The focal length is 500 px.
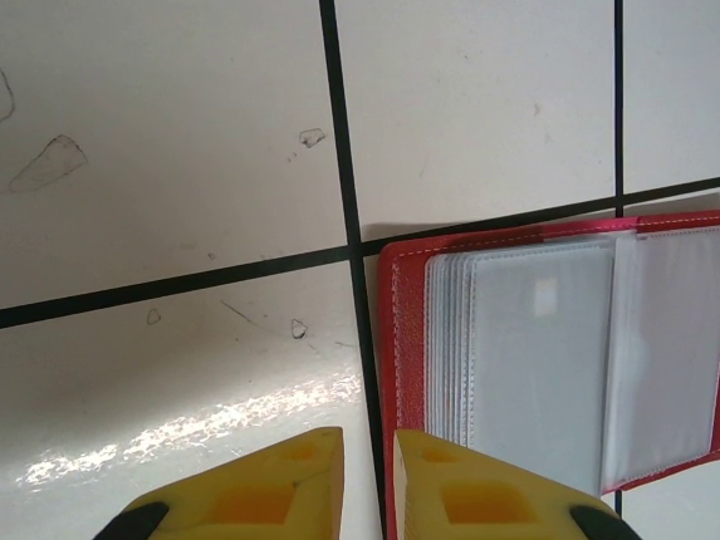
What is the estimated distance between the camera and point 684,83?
0.174m

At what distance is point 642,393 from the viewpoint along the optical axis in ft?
0.586

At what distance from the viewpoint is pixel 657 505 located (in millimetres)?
207

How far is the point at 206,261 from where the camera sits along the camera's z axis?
11.7cm

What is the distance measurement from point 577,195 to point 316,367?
0.331ft

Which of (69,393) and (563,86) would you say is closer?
(69,393)

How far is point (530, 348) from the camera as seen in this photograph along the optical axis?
146 mm

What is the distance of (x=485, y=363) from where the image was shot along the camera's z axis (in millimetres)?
140

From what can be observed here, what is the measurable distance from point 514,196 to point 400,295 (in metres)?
0.051

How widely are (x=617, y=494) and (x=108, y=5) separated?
0.230m

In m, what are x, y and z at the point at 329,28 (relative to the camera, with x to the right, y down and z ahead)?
(-0.007, -0.059, 0.120)

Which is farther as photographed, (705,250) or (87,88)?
(705,250)

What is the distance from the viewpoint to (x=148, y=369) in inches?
4.53

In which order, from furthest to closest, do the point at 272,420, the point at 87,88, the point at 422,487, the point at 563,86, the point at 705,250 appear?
the point at 705,250
the point at 563,86
the point at 272,420
the point at 87,88
the point at 422,487

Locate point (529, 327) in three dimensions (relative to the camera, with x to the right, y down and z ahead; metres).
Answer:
(0.049, 0.017, 0.144)

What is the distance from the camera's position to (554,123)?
153 millimetres

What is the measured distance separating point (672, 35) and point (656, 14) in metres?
0.011

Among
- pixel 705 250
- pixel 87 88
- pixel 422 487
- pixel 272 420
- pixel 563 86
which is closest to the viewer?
pixel 422 487

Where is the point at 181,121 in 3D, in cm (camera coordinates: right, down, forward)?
(-4.0, -3.3, 11.0)

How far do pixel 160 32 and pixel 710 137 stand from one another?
0.627 feet

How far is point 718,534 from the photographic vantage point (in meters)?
0.230
